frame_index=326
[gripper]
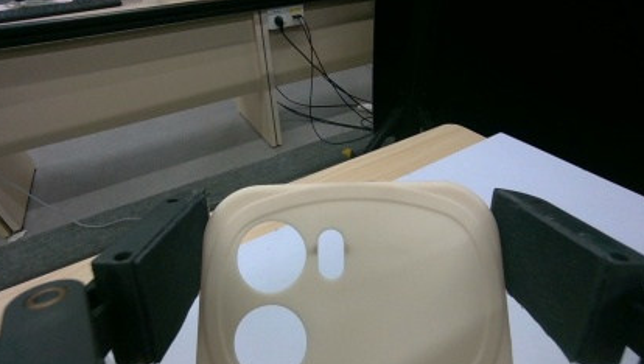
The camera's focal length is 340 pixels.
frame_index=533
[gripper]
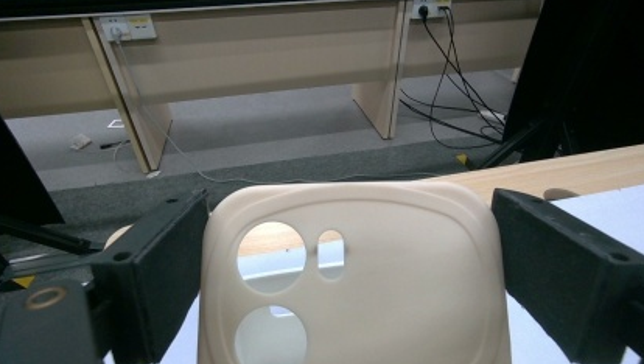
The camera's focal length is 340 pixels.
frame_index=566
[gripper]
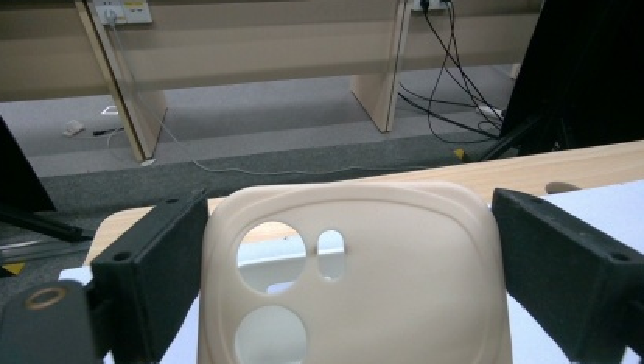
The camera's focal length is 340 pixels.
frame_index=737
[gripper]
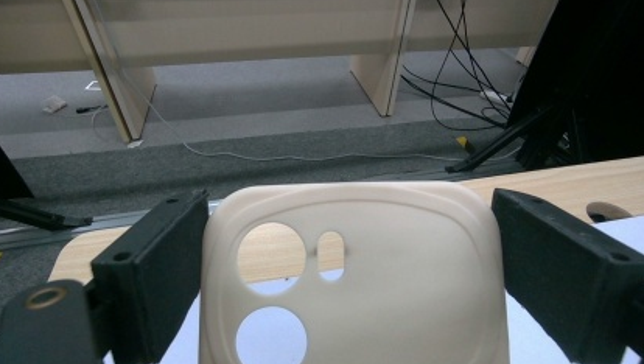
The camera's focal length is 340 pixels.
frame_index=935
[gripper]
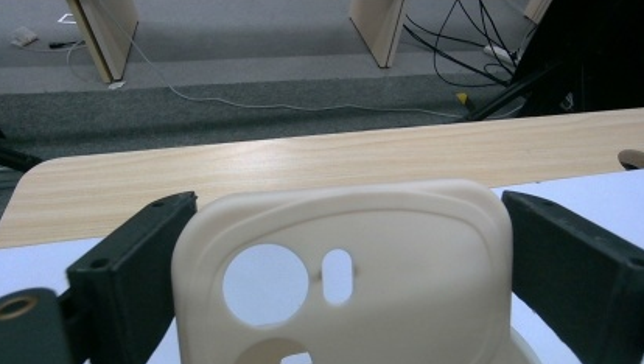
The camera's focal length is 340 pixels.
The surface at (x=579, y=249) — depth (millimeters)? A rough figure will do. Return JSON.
{"result_mm": 69}
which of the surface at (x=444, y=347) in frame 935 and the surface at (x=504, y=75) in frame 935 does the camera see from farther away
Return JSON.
{"result": "surface at (x=504, y=75) in frame 935"}
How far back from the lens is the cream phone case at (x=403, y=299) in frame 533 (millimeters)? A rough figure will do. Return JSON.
{"result_mm": 87}
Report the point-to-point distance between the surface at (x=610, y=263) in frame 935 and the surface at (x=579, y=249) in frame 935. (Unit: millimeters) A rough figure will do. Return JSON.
{"result_mm": 6}
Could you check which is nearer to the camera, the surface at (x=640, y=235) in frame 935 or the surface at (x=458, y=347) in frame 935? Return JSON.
{"result": "surface at (x=458, y=347) in frame 935"}
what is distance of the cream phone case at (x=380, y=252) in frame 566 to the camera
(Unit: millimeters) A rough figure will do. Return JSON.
{"result_mm": 87}
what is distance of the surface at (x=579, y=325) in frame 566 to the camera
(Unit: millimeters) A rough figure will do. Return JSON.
{"result_mm": 68}
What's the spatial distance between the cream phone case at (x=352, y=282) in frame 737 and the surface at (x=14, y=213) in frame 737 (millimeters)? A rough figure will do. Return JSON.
{"result_mm": 1318}
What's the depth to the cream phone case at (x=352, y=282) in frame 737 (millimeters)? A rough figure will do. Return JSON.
{"result_mm": 88}
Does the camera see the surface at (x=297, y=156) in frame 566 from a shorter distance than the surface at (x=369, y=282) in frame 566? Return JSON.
{"result": false}
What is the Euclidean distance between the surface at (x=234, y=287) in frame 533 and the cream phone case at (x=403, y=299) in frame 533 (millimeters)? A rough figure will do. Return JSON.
{"result_mm": 44}
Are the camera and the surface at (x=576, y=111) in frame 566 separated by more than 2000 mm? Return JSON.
{"result": false}
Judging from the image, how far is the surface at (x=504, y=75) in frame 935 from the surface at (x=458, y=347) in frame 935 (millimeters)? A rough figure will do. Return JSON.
{"result_mm": 1892}
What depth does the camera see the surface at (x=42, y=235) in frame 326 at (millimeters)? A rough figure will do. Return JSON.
{"result_mm": 1370}
